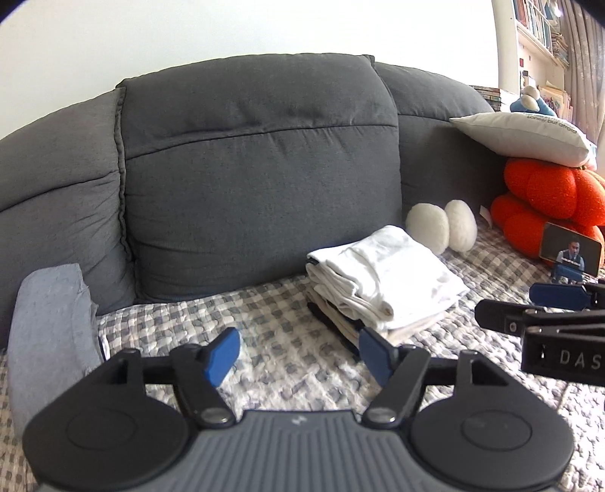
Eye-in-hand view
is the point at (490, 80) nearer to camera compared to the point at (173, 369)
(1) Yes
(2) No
2
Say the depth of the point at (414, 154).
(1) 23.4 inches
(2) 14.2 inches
1
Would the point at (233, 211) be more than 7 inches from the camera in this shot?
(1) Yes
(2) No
1
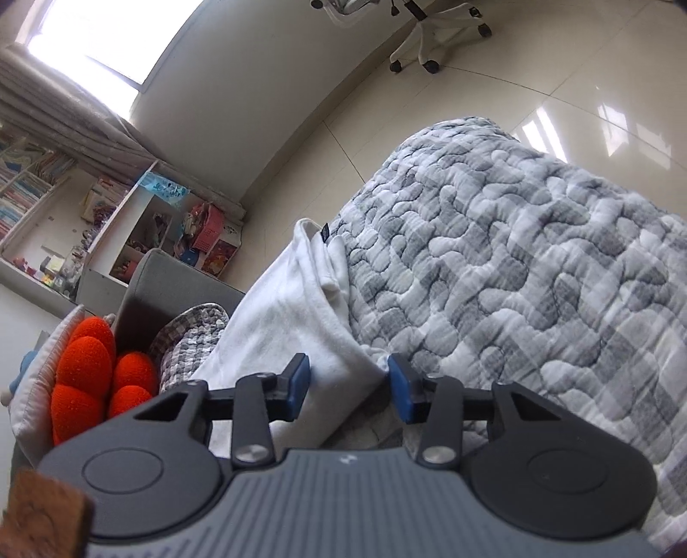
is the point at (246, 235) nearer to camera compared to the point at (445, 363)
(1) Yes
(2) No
2
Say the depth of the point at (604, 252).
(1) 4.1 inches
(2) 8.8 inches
1
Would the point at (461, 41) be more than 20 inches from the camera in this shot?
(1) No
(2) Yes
2
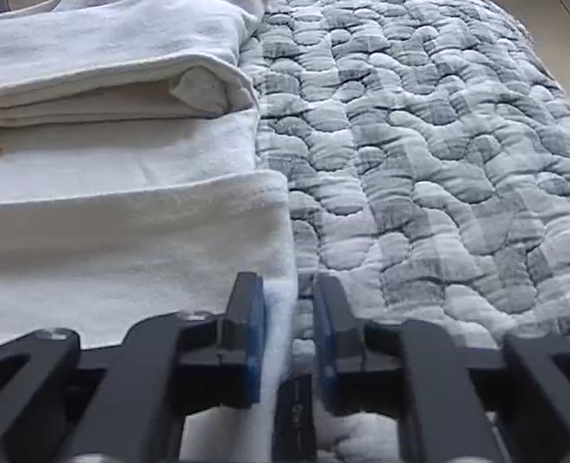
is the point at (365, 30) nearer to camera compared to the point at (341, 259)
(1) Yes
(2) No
2
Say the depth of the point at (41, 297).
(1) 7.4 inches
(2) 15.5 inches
1
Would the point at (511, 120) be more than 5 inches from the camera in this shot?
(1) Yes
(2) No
1
